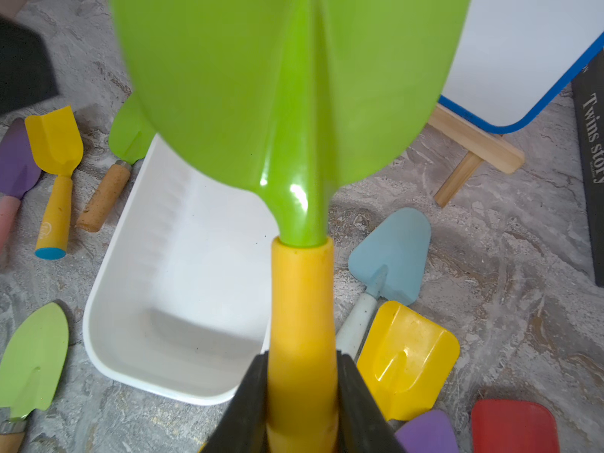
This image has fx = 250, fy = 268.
Pixel x=285, y=219 sits 6.7 centimetres from the camera.
The estimated depth of pixel x=475, y=311 from the camera is 24.8 centimetres.
The Euclidean distance from pixel x=192, y=331 to pixel x=590, y=342 measures 38.2 centimetres.
Pixel x=593, y=281 lies at a distance from pixel x=285, y=219 of about 34.3 centimetres.
In this image, the depth of pixel x=547, y=309 is roughly 24.2 centimetres.
